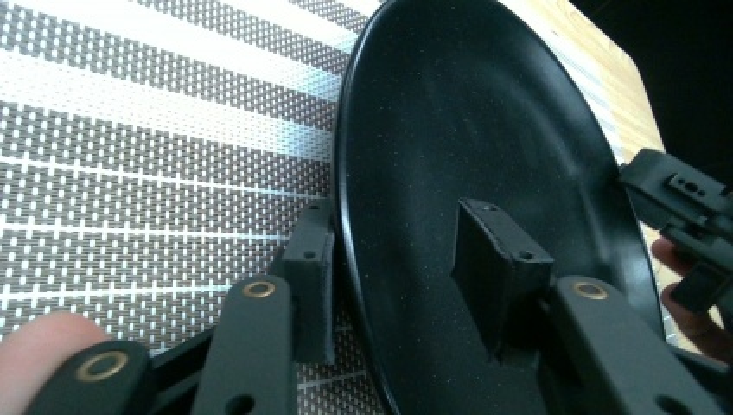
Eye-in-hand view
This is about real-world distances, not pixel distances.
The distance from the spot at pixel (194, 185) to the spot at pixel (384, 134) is 5.5 centimetres.
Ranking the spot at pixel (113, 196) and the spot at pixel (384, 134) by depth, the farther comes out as the spot at pixel (384, 134).
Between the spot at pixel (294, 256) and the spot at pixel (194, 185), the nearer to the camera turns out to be the spot at pixel (294, 256).
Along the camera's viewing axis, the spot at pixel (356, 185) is 9.7 centimetres out.
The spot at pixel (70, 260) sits 7.3 centimetres from the camera.
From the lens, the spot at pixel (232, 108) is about 10.4 centimetres away.
